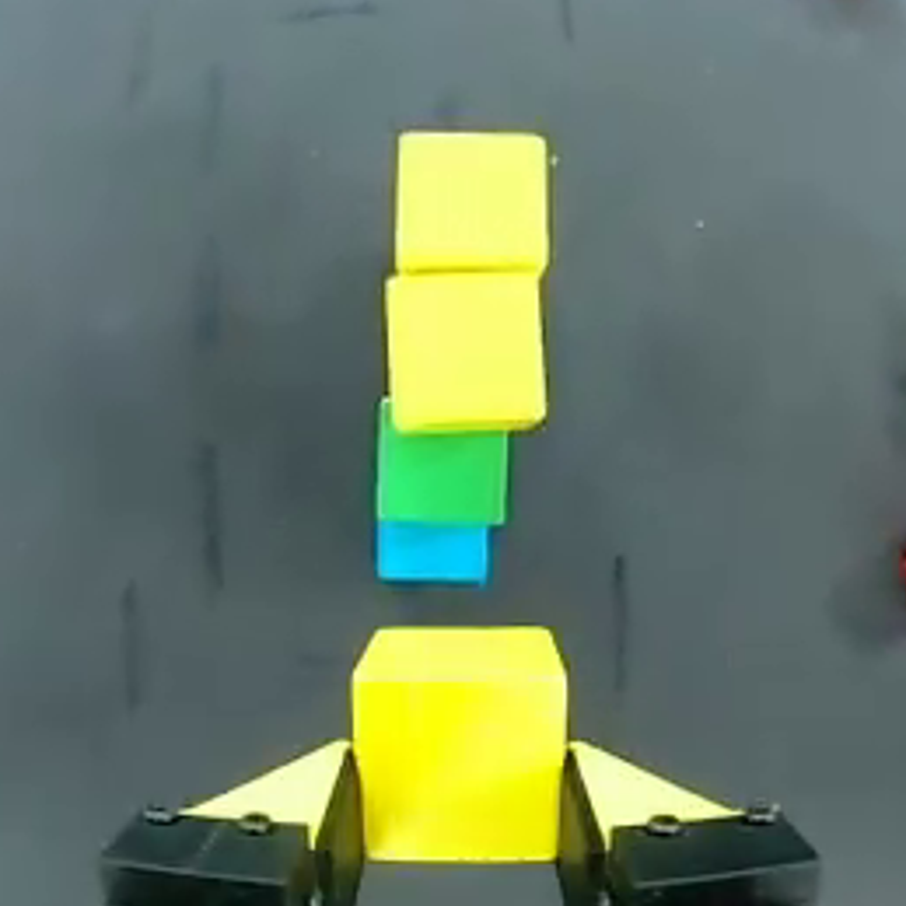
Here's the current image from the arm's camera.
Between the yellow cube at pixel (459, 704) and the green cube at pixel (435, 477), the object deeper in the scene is the green cube.
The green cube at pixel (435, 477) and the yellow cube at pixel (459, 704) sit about eight centimetres from each other.
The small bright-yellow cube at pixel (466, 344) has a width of three centimetres.
